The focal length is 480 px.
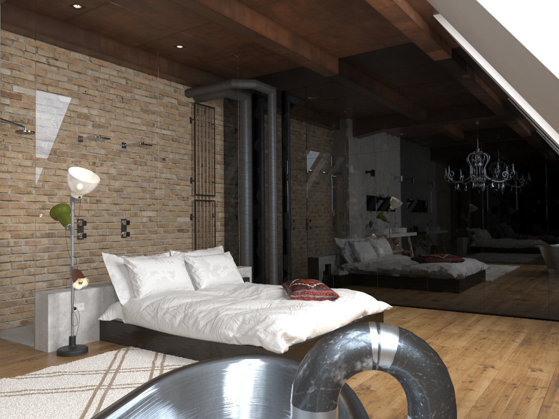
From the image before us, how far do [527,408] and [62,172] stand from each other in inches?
162

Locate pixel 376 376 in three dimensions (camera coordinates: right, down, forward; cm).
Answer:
(68, 118, 341)

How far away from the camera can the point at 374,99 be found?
6.44 m

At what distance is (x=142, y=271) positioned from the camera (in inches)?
178

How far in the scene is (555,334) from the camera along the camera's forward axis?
4.59 metres

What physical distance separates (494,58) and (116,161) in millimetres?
4003

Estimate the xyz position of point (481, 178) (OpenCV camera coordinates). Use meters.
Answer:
(2.37, -0.36, 5.67)

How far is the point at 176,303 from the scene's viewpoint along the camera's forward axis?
4.29 meters

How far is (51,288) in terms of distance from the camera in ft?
14.3

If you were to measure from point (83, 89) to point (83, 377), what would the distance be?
2716mm

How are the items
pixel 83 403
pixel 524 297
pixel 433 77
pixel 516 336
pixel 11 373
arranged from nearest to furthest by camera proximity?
pixel 83 403, pixel 11 373, pixel 516 336, pixel 524 297, pixel 433 77

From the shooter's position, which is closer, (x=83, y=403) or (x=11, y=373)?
(x=83, y=403)

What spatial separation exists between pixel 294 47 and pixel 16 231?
3.77 metres

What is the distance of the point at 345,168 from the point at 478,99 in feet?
6.18

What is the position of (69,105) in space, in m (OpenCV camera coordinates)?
(-1.98, -0.98, 4.55)

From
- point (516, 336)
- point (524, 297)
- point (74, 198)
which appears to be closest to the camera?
point (74, 198)

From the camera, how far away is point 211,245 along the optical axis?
20.1ft

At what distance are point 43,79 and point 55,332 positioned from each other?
2250 mm

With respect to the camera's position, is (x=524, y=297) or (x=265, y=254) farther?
(x=265, y=254)

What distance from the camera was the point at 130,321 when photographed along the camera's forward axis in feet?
14.0

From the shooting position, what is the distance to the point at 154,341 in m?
4.10

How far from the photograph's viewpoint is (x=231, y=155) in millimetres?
6483

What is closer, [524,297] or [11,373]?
[11,373]
